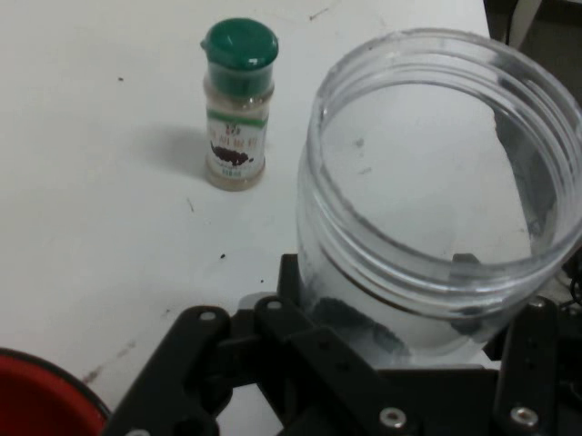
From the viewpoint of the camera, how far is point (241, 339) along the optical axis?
0.139 m

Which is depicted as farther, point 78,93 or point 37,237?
point 78,93

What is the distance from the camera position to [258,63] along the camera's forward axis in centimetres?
26.9

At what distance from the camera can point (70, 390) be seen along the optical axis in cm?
21.2

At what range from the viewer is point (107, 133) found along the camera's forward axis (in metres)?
0.364

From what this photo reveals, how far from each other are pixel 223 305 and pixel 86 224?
0.314ft

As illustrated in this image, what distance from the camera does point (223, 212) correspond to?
0.338 m

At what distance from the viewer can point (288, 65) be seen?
417 millimetres

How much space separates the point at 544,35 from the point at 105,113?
1.309 metres

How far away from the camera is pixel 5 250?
0.311 m

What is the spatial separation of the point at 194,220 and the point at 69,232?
0.071m

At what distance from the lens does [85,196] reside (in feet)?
1.100

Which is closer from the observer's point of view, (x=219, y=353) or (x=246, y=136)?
(x=219, y=353)

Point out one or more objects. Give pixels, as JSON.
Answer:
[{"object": "jar", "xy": [437, 190]}]

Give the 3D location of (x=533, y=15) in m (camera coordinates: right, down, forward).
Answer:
(0.457, -0.382, 1.050)

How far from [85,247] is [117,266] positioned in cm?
2.3

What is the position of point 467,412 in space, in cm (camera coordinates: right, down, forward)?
(3.4, 3.7, 10.6)

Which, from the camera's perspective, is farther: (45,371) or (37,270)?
(37,270)
